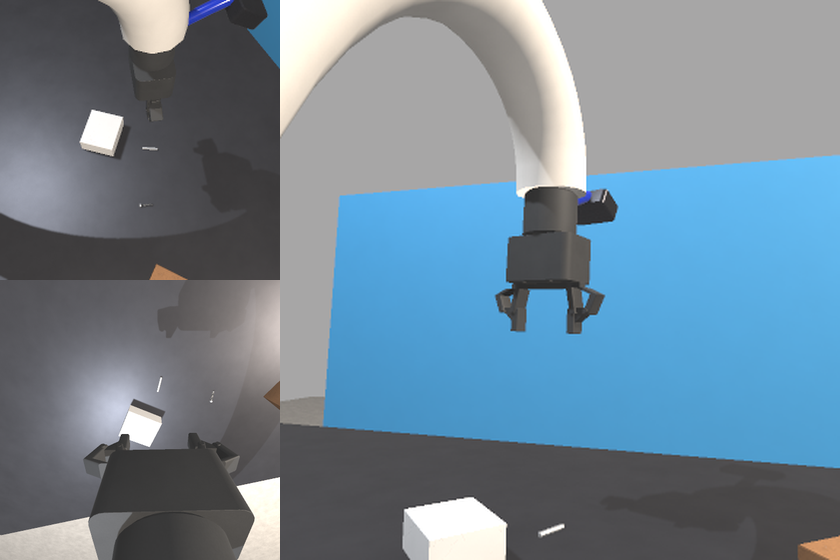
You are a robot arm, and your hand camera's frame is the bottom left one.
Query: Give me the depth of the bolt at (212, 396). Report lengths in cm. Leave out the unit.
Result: 34.5
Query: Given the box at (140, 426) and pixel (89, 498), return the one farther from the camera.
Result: pixel (89, 498)
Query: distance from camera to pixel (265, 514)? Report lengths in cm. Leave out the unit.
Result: 143.5
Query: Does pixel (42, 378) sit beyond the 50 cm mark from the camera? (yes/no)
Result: no
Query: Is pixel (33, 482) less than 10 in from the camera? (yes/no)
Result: no
